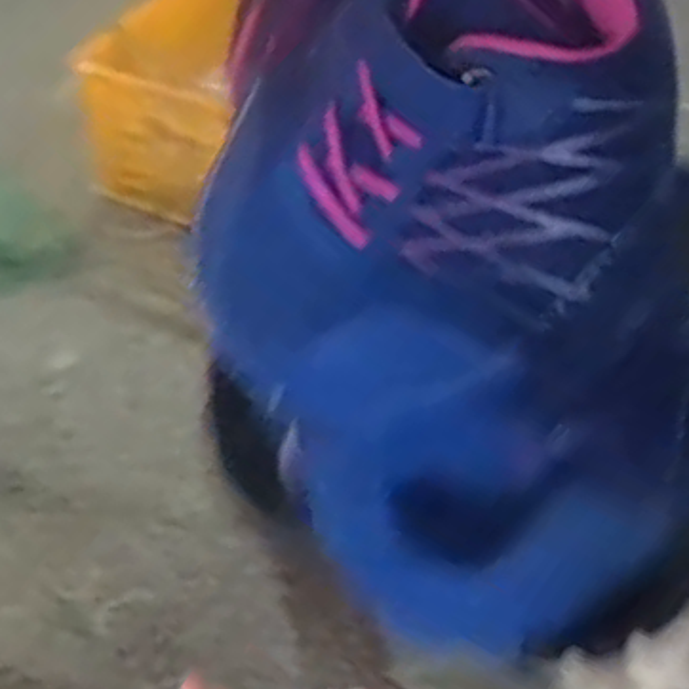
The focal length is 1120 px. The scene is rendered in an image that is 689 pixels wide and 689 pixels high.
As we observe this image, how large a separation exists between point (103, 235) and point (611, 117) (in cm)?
200.6

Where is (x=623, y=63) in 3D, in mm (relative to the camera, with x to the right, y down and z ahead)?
(80, -81, 317)

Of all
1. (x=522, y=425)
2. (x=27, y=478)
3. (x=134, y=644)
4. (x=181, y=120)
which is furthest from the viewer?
(x=181, y=120)

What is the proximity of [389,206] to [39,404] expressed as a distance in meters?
1.680

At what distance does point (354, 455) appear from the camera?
46.0 cm

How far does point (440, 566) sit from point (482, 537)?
0.074 feet

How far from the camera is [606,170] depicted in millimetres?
322

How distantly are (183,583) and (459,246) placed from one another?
1.377 m

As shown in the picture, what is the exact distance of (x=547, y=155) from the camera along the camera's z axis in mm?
319

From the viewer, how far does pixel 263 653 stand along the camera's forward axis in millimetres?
1561

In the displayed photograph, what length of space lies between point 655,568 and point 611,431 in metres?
0.065

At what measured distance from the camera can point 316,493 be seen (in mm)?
474

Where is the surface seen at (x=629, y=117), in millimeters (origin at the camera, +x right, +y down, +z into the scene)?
(83, -66, 321)

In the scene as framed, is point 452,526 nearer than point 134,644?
Yes

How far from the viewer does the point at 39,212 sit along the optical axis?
6.977 feet

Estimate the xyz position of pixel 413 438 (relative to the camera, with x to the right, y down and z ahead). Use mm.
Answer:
(28, 38, 452)

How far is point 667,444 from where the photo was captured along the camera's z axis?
1.403 feet

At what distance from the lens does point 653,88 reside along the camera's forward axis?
32.5cm

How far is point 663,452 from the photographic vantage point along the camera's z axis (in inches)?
16.93

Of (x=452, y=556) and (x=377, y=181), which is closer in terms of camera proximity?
(x=377, y=181)

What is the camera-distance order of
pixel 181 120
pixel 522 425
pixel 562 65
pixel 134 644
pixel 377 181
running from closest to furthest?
pixel 562 65, pixel 377 181, pixel 522 425, pixel 134 644, pixel 181 120

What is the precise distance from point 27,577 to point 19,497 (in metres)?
0.157

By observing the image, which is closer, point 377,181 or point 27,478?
point 377,181
